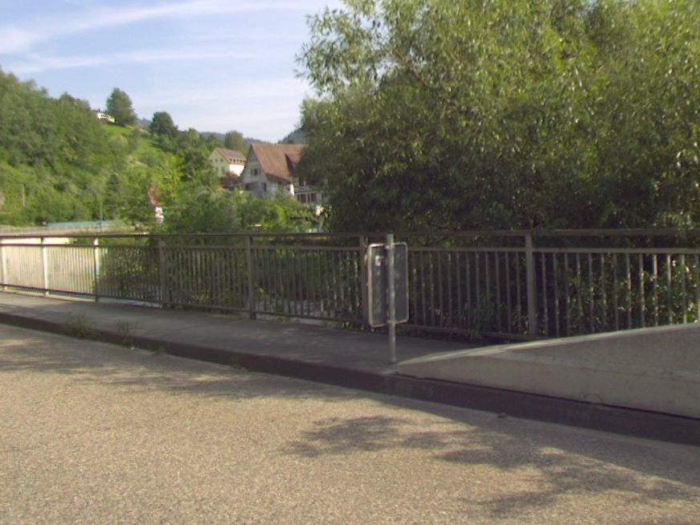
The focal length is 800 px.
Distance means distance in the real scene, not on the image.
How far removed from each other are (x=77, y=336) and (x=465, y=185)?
6.28m

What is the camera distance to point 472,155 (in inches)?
330

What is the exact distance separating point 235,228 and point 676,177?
24.4 ft

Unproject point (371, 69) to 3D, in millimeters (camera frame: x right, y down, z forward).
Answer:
(257, -2102, 8894)

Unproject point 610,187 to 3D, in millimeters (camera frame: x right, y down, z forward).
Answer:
(2796, -773, 8337)

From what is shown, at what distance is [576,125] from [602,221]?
1.01 metres

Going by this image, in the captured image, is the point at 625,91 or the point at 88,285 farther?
the point at 88,285

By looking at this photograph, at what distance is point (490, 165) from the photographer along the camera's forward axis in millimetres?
8734

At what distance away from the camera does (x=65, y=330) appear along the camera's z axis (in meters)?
12.0

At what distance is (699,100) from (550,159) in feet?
5.17

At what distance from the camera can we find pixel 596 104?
9697 millimetres

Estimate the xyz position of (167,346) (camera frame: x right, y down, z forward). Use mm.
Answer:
(-2195, 987, 10080)

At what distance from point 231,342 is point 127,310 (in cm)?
478

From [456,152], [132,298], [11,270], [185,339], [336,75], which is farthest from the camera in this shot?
[11,270]

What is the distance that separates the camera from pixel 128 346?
1075cm

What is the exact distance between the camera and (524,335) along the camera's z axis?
8.35 meters

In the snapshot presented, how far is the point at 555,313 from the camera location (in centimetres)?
927

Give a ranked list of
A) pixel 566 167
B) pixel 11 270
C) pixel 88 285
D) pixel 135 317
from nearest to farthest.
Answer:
pixel 566 167 < pixel 135 317 < pixel 88 285 < pixel 11 270

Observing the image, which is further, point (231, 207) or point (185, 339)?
point (231, 207)

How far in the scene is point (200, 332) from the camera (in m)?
10.9

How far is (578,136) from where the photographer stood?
8105mm

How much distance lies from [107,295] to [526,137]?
9.04 m

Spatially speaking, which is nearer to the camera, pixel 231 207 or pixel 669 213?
pixel 669 213
